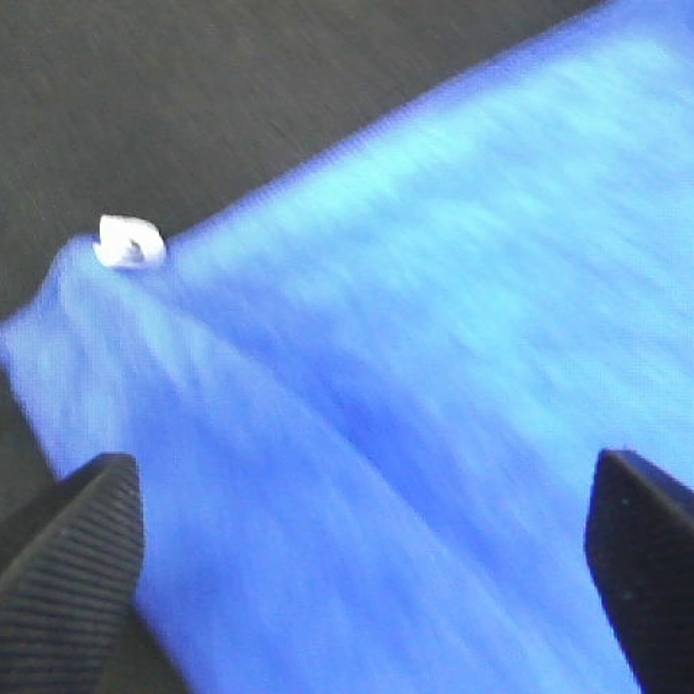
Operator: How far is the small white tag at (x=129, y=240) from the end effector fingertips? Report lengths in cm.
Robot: My estimate: 15.6 cm.
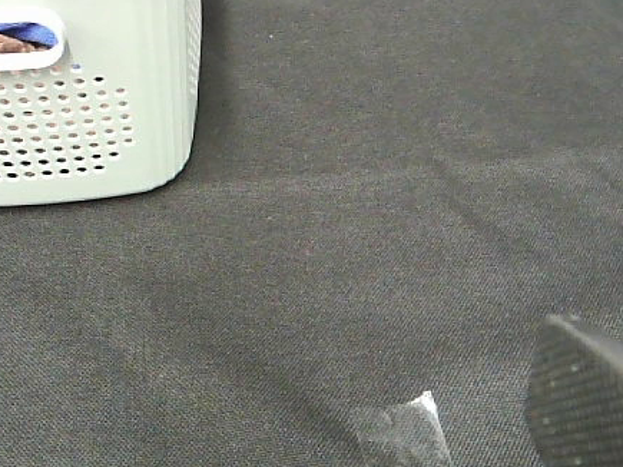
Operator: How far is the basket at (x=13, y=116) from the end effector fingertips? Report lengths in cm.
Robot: My estimate: 30.9 cm.
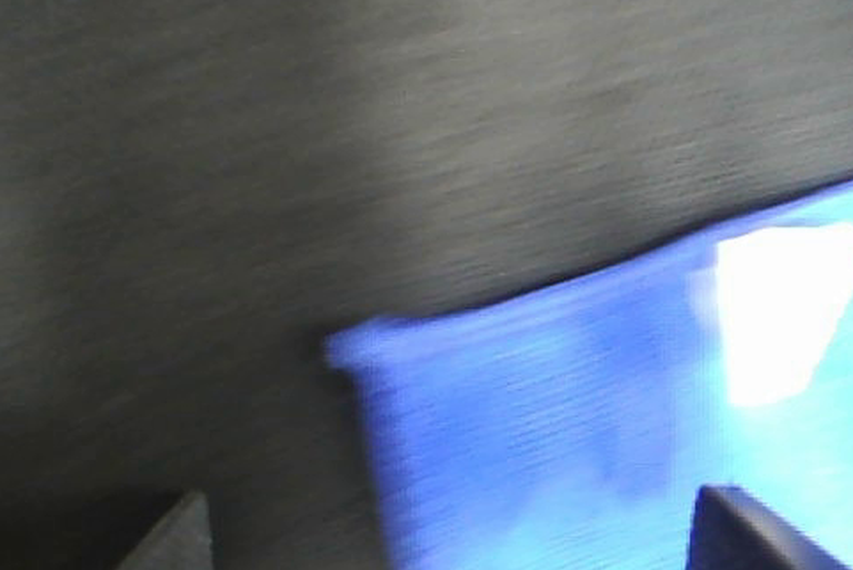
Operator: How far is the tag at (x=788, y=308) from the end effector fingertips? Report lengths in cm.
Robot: My estimate: 7.2 cm.
